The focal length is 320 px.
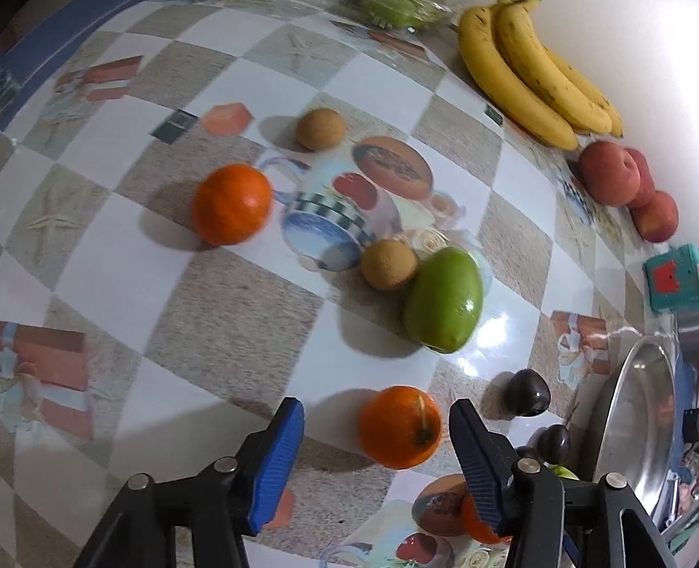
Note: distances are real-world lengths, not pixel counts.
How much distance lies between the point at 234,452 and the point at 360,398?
64 mm

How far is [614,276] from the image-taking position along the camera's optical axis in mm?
231

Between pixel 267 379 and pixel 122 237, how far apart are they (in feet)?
0.333

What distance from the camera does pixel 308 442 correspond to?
0.416 ft

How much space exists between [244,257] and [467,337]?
109mm

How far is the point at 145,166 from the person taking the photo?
13.7cm

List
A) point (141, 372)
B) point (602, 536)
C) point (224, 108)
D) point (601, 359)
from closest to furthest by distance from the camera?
point (602, 536), point (141, 372), point (224, 108), point (601, 359)

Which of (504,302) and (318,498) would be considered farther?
(504,302)

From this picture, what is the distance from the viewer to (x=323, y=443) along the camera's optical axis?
0.422 feet

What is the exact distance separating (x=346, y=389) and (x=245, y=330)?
0.053 meters

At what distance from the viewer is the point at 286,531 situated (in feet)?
0.364

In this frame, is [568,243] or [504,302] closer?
[504,302]

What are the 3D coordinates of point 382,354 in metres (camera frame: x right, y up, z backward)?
(0.016, -0.034, -0.147)

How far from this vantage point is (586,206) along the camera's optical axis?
0.789ft

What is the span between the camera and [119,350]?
11.3 cm

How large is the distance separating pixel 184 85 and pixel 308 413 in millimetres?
210

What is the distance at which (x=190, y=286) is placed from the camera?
130 millimetres

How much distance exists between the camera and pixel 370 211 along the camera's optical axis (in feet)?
0.546

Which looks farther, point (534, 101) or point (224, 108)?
point (534, 101)

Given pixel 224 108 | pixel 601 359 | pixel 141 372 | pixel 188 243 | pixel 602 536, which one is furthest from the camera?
pixel 601 359

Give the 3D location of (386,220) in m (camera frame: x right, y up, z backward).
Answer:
(0.020, 0.035, -0.168)

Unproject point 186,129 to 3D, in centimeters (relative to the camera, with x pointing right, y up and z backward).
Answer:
(-9.4, 9.1, -14.8)

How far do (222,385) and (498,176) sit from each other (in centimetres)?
21.8
